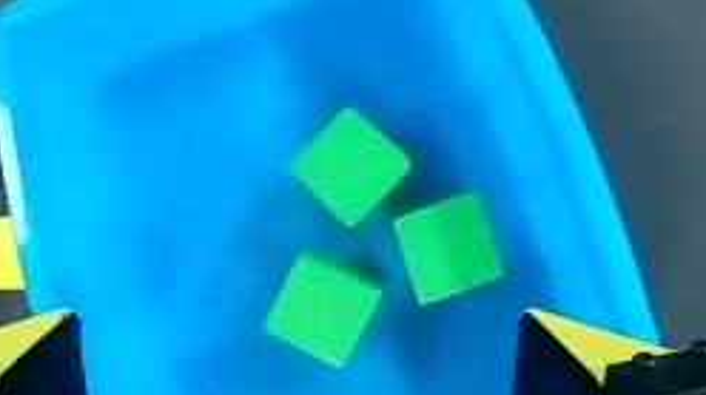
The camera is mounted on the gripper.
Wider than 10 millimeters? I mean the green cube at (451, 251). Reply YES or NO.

YES

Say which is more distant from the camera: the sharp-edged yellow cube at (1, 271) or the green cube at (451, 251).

the sharp-edged yellow cube

